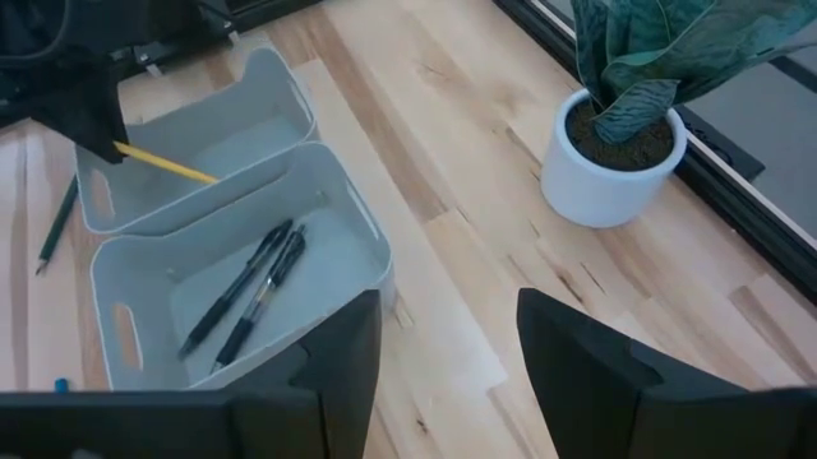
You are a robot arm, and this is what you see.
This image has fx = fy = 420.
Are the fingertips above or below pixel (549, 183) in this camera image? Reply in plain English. In the camera image, the fingertips are below pixel (549, 183).
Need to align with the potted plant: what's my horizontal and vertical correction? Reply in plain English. 5 in right and 3 in up.
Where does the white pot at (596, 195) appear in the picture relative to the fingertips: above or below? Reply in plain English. The white pot at (596, 195) appears above the fingertips in the picture.
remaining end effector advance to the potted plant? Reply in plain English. 5 in along the approach axis.
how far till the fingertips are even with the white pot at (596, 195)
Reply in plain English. Around 8 in forward.
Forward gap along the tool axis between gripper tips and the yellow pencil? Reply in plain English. About 10 in.
